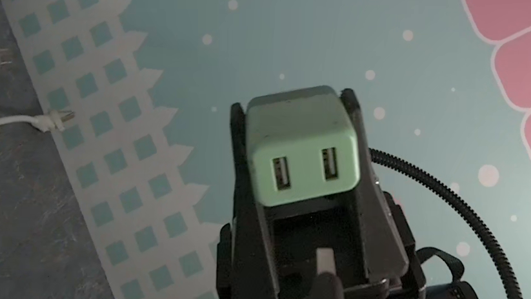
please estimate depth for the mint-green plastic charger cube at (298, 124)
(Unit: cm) 16.6 centimetres
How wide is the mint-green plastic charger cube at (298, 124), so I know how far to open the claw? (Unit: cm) 4.0 centimetres
